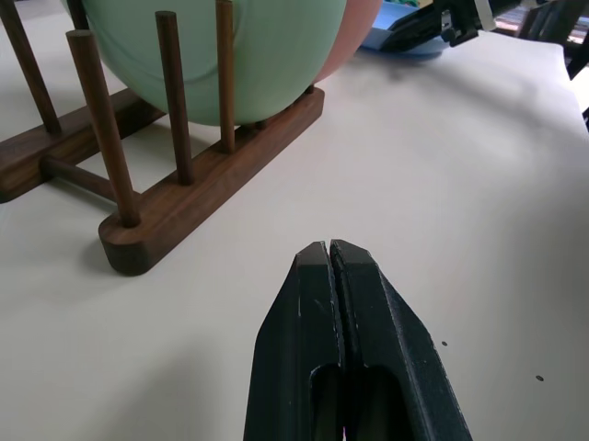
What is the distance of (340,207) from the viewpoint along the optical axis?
0.647 ft

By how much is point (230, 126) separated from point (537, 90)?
0.358 meters

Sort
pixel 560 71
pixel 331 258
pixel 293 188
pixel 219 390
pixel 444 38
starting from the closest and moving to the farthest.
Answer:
pixel 331 258
pixel 219 390
pixel 293 188
pixel 444 38
pixel 560 71

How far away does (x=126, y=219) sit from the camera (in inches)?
5.57

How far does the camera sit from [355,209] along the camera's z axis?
197mm

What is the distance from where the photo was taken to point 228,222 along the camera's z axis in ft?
0.586

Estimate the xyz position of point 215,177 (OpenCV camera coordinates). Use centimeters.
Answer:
(-3.8, -2.2, 17.6)

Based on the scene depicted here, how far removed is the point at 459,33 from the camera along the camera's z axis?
35.0 cm

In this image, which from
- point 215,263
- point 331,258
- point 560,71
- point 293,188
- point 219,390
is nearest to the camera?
point 331,258

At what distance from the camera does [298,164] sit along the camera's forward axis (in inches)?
8.81

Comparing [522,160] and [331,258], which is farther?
[522,160]

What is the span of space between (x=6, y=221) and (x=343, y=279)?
0.169m

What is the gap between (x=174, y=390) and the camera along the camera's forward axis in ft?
0.379

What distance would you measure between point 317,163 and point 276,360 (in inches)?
6.96

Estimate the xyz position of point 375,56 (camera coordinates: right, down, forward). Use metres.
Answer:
(0.087, -0.179, 0.388)

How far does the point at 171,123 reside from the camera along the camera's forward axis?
151 millimetres

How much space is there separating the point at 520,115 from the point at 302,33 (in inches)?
10.24

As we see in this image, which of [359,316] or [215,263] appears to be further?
[215,263]

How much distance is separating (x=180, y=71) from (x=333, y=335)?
12.1 cm

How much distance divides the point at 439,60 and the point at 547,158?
0.191 m

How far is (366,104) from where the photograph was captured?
0.302 meters

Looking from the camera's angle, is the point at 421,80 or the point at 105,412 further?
the point at 421,80

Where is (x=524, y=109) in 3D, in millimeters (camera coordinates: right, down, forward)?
(214, -105, 333)
